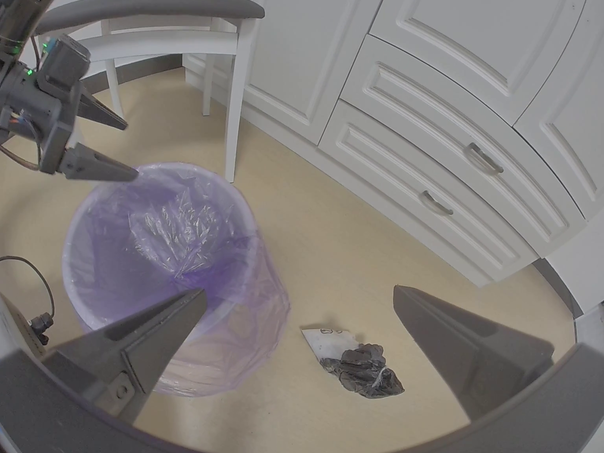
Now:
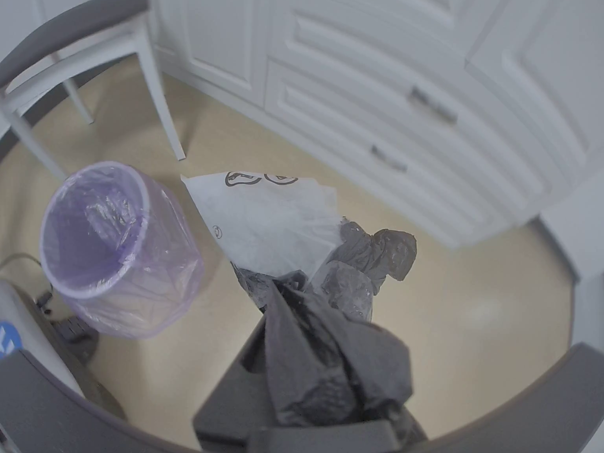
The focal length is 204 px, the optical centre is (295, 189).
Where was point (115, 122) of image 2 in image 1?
[151, 131]
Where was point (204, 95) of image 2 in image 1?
[249, 124]
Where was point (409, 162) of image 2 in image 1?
[454, 208]
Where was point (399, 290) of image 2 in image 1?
hidden
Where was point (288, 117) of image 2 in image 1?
[342, 157]
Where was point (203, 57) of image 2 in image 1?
[261, 85]
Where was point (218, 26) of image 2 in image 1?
[289, 58]
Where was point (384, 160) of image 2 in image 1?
[432, 205]
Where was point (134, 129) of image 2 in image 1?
[174, 143]
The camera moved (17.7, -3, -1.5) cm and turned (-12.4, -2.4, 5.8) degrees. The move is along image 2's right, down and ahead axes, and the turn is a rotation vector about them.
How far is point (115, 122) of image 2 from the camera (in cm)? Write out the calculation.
Same point in image 1: (151, 131)
Lens distortion: too large to triangulate
Estimated depth: about 59.5 cm
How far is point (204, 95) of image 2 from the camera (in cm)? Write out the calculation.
Same point in image 1: (249, 124)
Lens distortion: too large to triangulate
Estimated depth: about 73.4 cm
